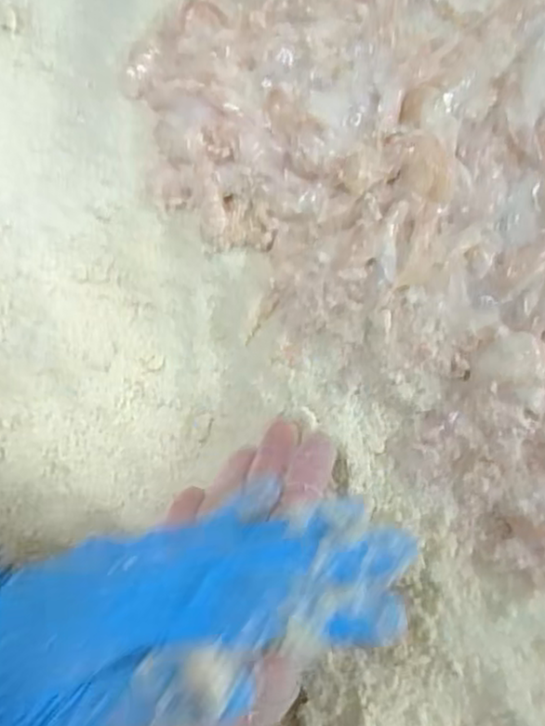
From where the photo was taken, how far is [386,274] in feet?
1.236

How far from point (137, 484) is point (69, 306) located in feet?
0.374

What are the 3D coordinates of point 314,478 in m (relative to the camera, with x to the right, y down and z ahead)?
(0.021, 0.057, 0.341)

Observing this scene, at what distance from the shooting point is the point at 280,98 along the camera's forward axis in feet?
1.322

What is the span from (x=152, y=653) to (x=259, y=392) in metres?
0.190

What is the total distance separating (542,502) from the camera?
354 millimetres

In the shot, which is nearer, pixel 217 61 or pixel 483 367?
pixel 483 367

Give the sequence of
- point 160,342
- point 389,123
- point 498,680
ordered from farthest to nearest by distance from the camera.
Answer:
point 160,342 > point 389,123 > point 498,680

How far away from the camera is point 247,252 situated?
42.0cm

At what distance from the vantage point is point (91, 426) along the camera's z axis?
0.418 m

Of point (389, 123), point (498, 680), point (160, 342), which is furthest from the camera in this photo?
point (160, 342)

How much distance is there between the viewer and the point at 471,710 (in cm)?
34.8

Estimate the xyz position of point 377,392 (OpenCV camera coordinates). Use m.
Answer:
(0.057, 0.017, 0.383)

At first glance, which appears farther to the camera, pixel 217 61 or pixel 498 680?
pixel 217 61

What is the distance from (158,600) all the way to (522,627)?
204 mm

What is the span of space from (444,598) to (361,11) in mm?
321

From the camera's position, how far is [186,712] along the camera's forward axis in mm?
229

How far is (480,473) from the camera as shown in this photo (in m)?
0.362

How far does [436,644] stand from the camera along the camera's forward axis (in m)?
0.360

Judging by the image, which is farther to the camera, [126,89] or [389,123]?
[126,89]

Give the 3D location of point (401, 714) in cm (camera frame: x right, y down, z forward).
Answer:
(6.6, 17.9, 34.9)

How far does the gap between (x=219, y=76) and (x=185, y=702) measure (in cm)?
32.6

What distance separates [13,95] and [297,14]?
19.2 cm
